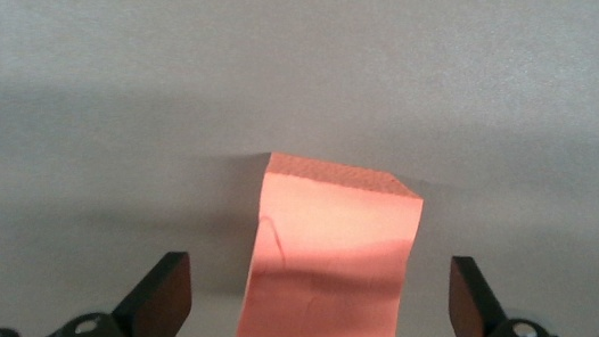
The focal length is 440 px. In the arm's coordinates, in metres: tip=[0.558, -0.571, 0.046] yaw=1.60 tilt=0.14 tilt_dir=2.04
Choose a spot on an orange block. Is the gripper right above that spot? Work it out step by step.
Orange block: pixel (328, 276)
Where the gripper would land: (320, 280)
Error right in the image ≈ 0.002 m
Error up in the image ≈ 0.005 m
Image right, in the arm's axes = (cos(yaw), sin(yaw)) = (cos(1.60), sin(1.60)) = (-0.029, 1.000)
Image up, in the arm's axes = (-sin(yaw), cos(yaw)) = (-1.000, -0.029)
Move = error right × image right + error up × image up = 0.002 × (-0.029, 1.000) + 0.005 × (-1.000, -0.029) = (-0.005, 0.002) m
Goal = tip + move = (0.558, -0.571) + (-0.005, 0.002) = (0.553, -0.569) m
Length of the move = √((-0.005)² + 0.002²) = 0.005 m
Lined up (within 0.02 m)? 0.005 < 0.02, so yes
